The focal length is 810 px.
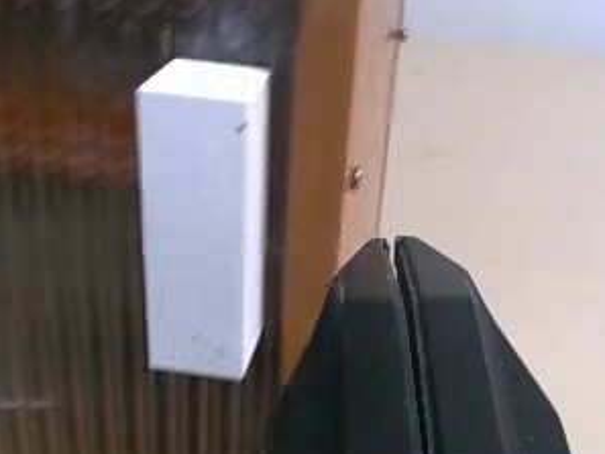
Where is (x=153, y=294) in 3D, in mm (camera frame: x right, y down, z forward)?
(-29, 13, 159)

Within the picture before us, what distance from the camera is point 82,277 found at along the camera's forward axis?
0.169m

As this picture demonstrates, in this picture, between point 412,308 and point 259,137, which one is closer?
point 412,308

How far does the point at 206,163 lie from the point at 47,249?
4.5 centimetres

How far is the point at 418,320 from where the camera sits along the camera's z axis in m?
0.082

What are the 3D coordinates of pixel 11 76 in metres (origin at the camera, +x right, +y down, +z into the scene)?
(-0.055, -0.028, 0.152)

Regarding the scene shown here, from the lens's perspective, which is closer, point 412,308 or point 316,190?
point 412,308

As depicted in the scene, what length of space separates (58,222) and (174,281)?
0.028m

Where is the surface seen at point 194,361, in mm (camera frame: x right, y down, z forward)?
(-22, 28, 166)

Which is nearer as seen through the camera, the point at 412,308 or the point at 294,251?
the point at 412,308

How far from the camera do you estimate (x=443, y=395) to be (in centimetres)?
7.3

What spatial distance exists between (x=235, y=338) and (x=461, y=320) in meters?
0.086

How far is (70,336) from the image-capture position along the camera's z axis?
0.177m

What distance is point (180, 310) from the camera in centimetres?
16.0

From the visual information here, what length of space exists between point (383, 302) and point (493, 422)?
0.75 inches

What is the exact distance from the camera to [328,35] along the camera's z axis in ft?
0.460

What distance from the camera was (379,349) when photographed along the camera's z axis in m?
0.079

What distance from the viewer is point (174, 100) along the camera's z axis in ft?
0.458

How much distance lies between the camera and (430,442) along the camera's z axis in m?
0.070

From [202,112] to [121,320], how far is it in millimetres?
56

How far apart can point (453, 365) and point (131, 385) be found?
0.393 ft
